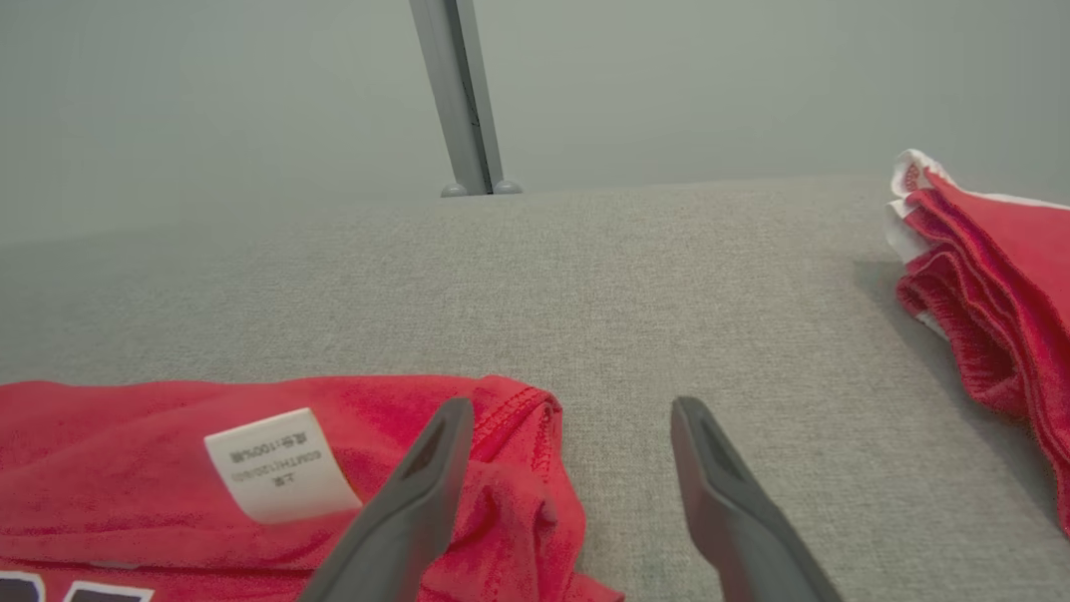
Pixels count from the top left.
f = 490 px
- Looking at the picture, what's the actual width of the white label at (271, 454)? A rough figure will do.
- 25 millimeters
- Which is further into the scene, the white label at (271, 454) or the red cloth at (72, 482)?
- the red cloth
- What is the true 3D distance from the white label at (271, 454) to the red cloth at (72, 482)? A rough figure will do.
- 80 millimeters
